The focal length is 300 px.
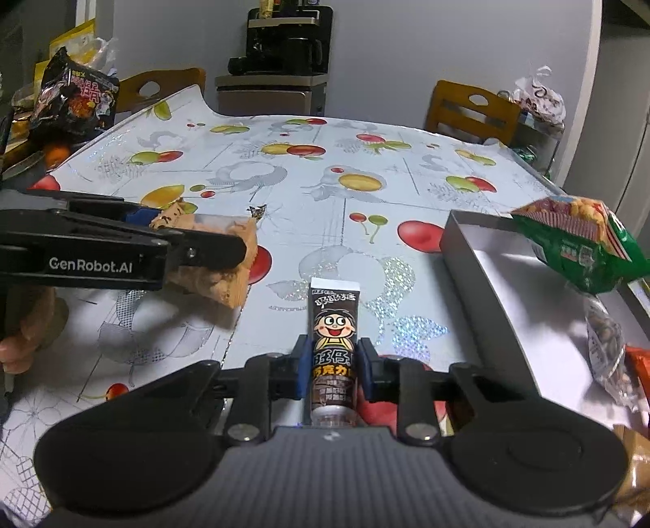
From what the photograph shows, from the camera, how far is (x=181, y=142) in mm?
481

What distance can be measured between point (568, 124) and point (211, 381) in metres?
1.848

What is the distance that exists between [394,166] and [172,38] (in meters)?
1.616

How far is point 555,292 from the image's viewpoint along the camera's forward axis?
22.7 centimetres

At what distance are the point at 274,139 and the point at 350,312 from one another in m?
0.445

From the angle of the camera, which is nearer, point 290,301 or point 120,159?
point 290,301

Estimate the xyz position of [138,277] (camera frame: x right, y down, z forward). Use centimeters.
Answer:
(-7.0, 0.2, 9.4)

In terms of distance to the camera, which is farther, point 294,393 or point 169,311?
point 169,311

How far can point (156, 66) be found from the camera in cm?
118.5

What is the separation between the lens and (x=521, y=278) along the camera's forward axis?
0.239 m

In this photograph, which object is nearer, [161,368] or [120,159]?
[161,368]

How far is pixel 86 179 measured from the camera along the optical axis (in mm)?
324

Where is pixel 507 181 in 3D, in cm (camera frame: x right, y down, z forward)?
(31.1, -15.9, 45.1)

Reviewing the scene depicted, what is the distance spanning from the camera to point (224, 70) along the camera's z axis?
1249 mm

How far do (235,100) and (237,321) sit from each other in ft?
3.727

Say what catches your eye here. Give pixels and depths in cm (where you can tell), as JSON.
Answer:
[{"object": "grey tray", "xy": [467, 252], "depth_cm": 20.3}, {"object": "green snack bag", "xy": [581, 252], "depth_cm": 16.0}, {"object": "black noodle bag", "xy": [75, 102]}, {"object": "brown chocolate tube", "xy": [334, 325], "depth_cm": 13.6}]

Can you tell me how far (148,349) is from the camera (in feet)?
0.532

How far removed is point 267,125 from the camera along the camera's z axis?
57.5 centimetres
